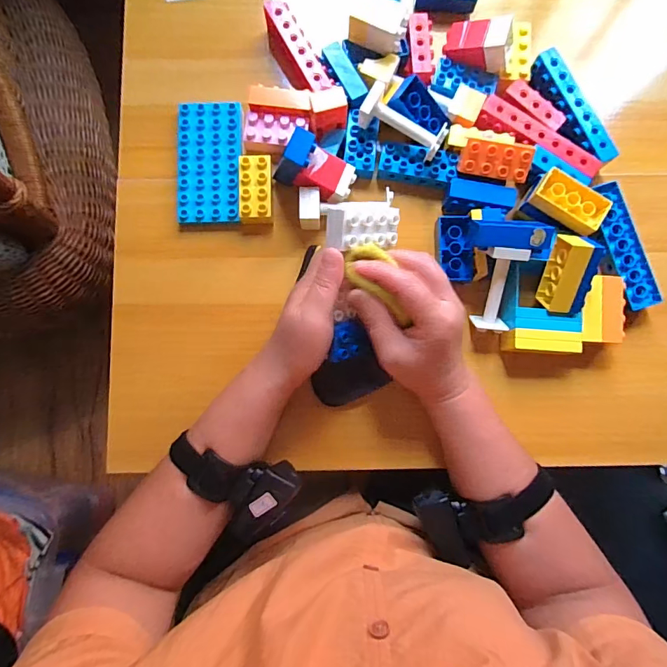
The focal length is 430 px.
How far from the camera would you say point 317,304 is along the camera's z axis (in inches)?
13.15

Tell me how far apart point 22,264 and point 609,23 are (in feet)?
5.97

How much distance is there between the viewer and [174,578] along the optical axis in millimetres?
367

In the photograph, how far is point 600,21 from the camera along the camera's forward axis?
1412 mm

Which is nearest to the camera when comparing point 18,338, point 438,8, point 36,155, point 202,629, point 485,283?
point 202,629

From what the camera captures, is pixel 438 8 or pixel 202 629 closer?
pixel 202 629

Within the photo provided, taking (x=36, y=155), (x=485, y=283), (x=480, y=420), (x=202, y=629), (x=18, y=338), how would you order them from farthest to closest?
(x=18, y=338) → (x=36, y=155) → (x=485, y=283) → (x=480, y=420) → (x=202, y=629)

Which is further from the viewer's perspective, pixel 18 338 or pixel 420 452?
pixel 18 338

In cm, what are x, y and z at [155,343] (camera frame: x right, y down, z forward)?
(-17.9, 1.0, 42.9)

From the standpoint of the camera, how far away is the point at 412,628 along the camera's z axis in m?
0.26

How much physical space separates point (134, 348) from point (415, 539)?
32.9 centimetres

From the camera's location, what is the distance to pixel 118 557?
34.3 centimetres

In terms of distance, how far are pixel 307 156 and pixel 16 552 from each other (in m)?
0.72

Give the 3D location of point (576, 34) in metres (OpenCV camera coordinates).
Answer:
(0.830, -1.019, 1.459)

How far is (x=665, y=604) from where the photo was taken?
0.60 m

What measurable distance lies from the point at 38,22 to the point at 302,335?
0.75 m

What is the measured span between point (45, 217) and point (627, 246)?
28.22 inches

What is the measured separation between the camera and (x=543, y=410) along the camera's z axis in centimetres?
43.9

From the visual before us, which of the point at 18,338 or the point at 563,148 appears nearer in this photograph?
the point at 563,148

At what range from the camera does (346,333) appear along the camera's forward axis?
0.36 m

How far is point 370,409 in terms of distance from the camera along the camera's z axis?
43.3 cm

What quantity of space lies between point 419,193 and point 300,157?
0.13 meters

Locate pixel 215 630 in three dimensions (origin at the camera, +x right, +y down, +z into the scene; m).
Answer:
(-0.075, 0.188, 0.271)
